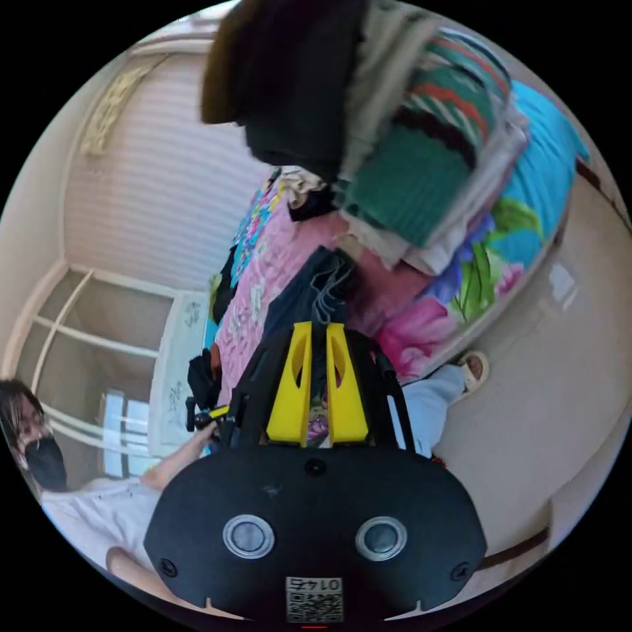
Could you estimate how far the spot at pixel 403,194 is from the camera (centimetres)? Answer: 14.3 cm
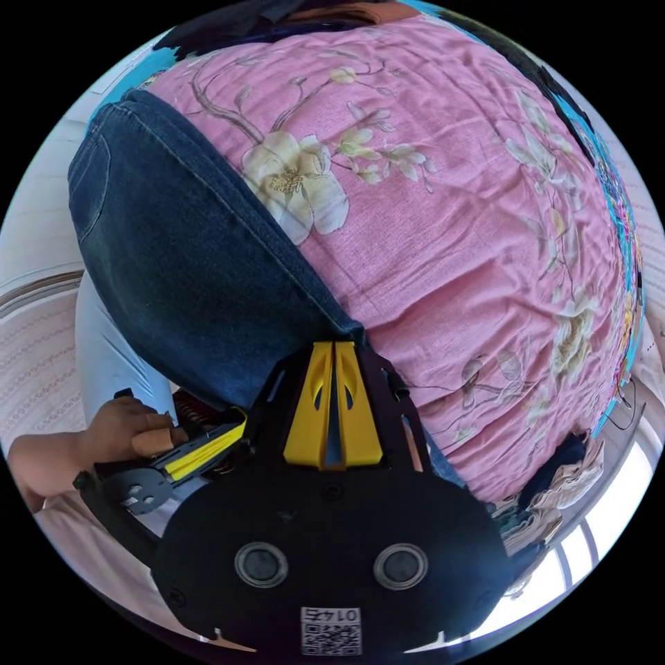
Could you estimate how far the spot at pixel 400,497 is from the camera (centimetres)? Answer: 4.2 cm
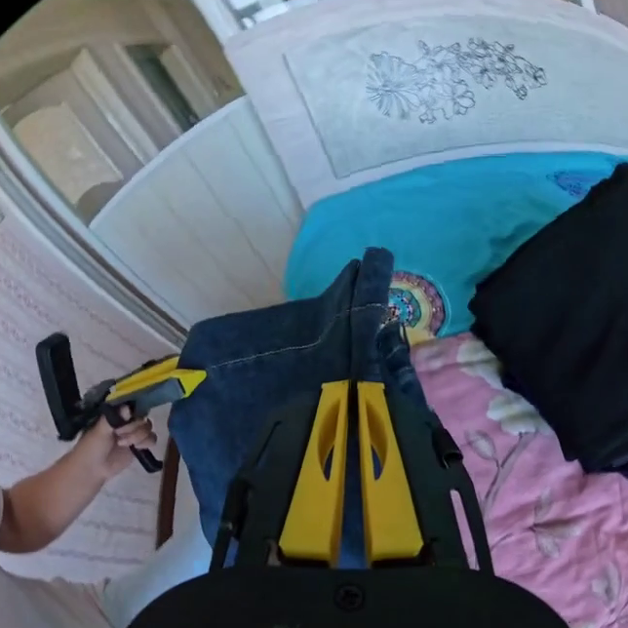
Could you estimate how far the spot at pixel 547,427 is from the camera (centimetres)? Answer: 21.5 cm
